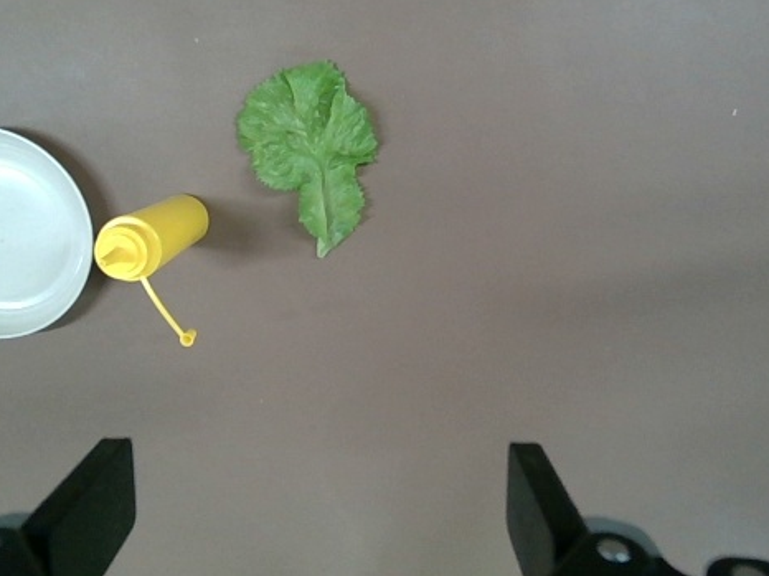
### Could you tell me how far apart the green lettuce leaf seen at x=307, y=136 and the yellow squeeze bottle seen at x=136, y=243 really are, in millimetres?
184 mm

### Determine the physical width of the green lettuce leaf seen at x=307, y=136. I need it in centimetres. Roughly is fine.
11 cm

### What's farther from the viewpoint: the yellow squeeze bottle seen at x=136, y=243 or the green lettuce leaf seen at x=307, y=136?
The green lettuce leaf

